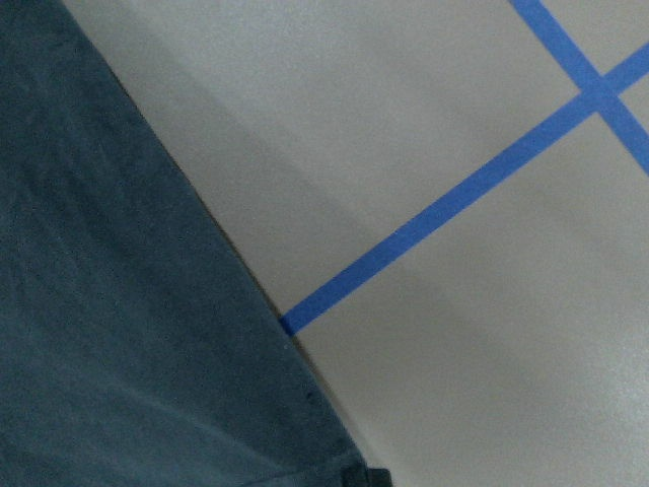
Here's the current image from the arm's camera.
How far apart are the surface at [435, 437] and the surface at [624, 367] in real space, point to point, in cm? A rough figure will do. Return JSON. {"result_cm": 8}
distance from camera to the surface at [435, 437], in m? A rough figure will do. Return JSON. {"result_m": 0.20}
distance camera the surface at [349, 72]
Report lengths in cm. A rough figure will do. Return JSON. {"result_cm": 21}
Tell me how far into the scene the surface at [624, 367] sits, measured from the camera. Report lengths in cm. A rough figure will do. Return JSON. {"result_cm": 19}
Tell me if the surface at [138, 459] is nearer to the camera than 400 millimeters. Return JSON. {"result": true}
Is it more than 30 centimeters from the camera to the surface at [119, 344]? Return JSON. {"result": false}
